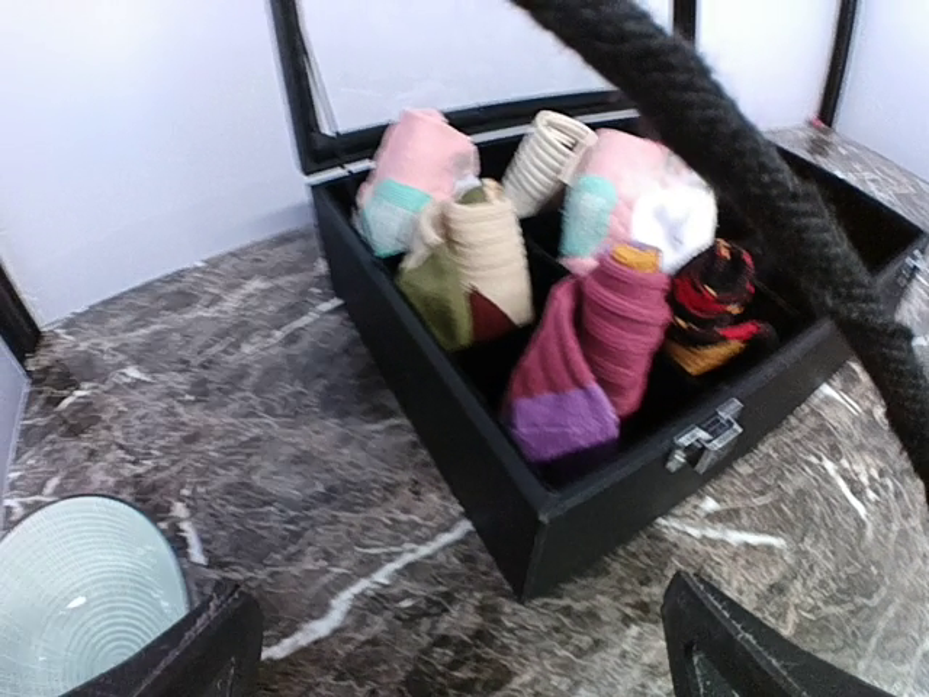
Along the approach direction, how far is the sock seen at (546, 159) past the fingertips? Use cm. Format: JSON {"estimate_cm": 25}
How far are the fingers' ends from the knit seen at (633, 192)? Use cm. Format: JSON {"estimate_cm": 21}
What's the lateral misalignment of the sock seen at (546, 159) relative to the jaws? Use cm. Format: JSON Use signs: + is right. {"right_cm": 5}
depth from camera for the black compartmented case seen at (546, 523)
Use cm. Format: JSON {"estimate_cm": 12}
